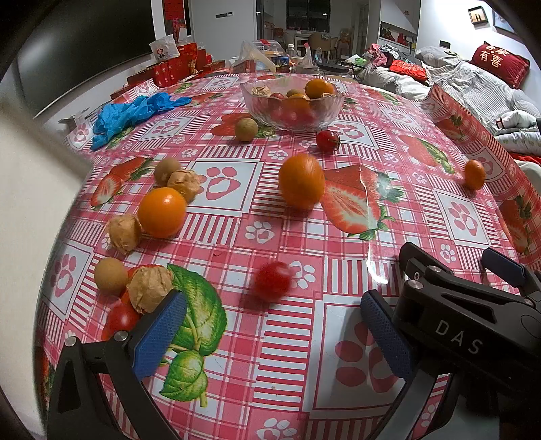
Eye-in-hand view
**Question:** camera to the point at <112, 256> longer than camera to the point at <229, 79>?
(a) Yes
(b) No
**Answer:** (b) No

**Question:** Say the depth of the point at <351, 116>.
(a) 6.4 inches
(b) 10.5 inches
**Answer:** (b) 10.5 inches

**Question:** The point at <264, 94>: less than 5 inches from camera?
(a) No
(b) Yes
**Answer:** (a) No

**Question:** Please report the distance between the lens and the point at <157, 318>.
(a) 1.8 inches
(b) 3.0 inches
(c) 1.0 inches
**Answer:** (b) 3.0 inches

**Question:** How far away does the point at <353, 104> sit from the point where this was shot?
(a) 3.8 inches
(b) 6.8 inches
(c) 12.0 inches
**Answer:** (c) 12.0 inches

